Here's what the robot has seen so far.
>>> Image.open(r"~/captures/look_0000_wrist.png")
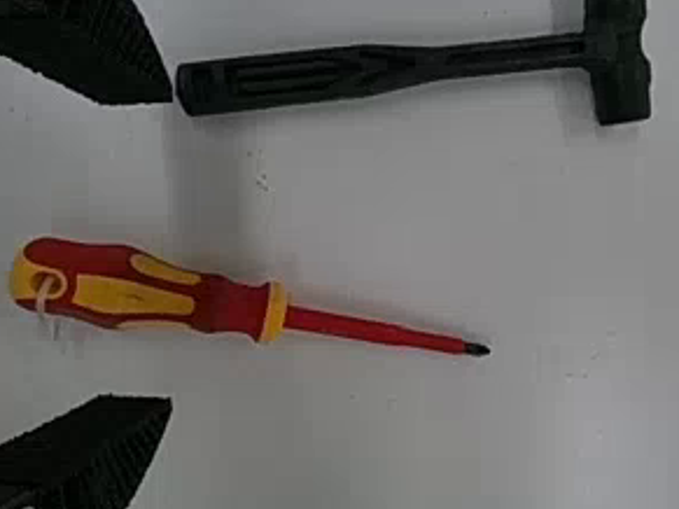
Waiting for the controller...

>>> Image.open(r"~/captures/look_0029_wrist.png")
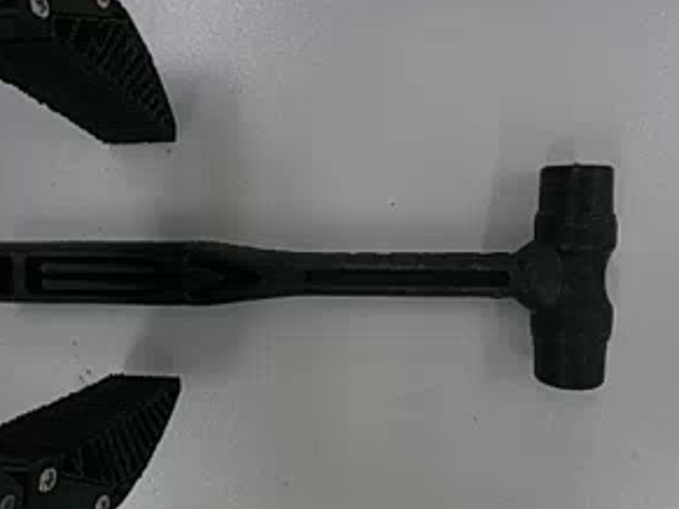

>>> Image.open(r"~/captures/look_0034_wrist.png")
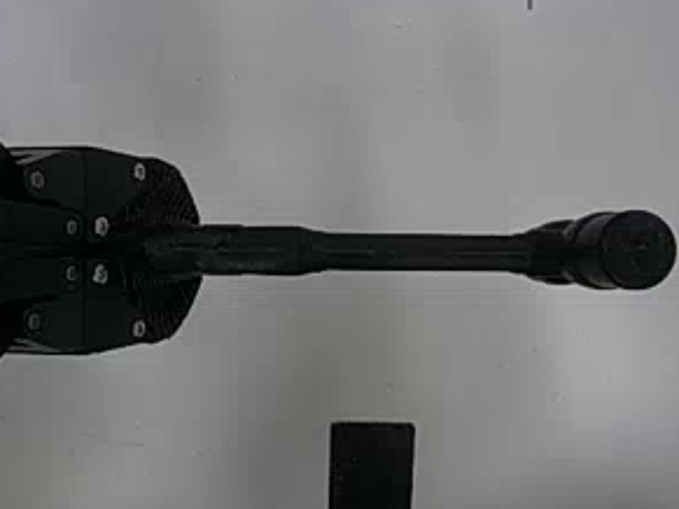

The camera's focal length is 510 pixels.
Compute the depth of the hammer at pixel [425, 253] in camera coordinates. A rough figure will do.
17 cm
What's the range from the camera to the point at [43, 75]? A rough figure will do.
24 cm
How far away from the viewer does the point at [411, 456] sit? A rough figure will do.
16 cm
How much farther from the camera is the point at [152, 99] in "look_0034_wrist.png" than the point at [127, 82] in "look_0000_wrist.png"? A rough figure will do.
9 cm
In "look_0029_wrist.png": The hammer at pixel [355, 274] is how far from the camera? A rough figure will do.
16 cm
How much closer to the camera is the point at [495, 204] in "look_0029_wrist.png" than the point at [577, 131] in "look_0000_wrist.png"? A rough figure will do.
7 cm
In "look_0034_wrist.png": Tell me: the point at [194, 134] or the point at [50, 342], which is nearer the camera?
The point at [50, 342]
